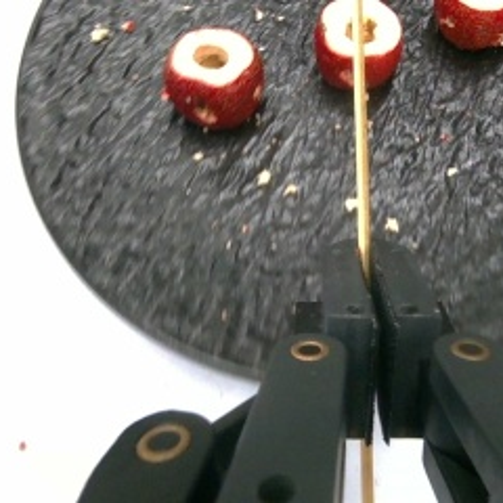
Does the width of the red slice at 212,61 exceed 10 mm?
yes
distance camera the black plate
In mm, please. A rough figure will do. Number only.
133
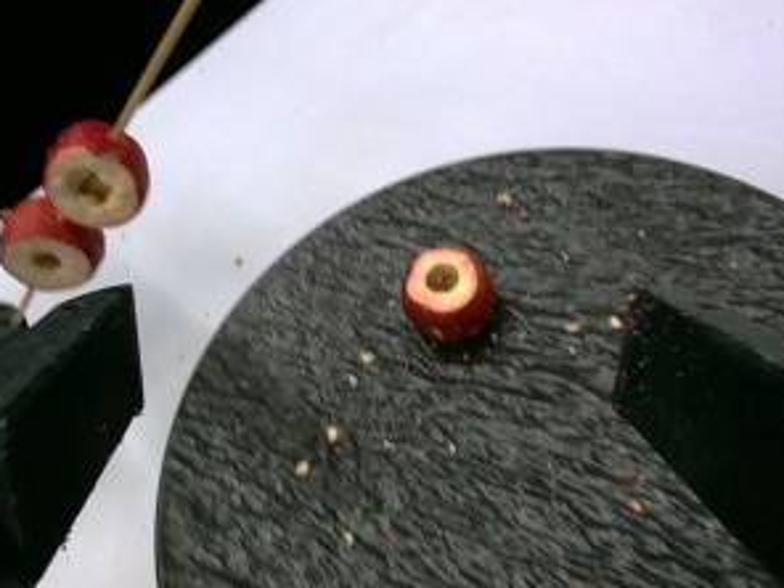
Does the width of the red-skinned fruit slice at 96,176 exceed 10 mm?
yes
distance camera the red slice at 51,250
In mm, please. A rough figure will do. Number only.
177
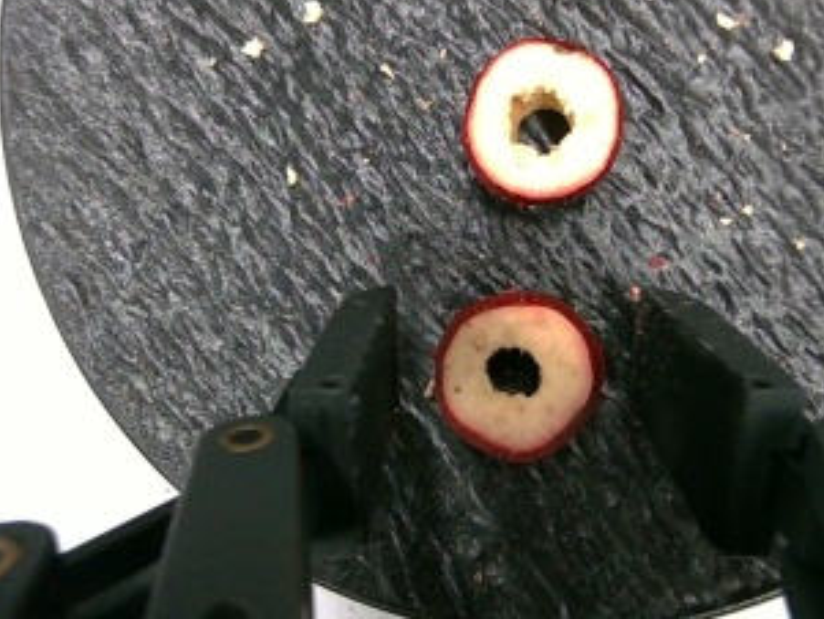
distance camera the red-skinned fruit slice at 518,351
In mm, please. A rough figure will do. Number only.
105
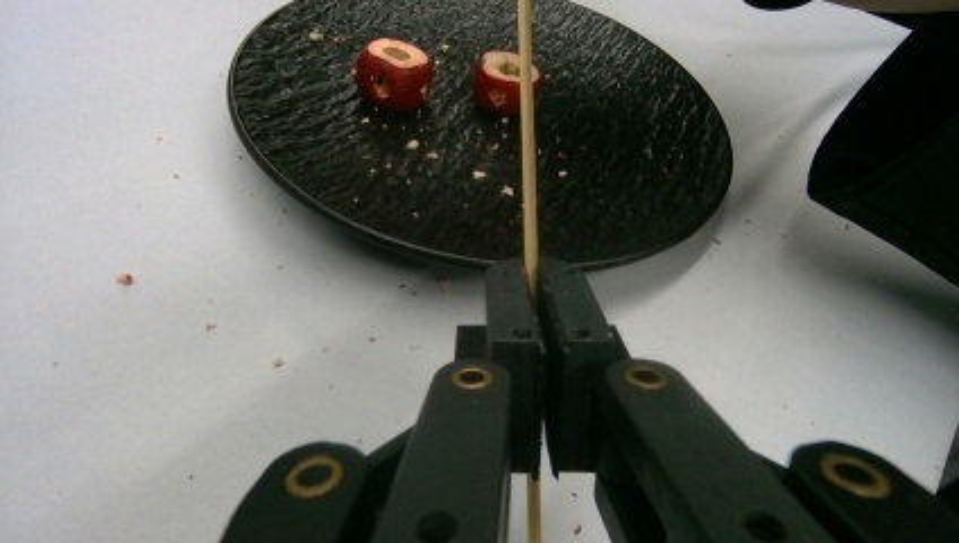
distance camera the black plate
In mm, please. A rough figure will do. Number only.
203
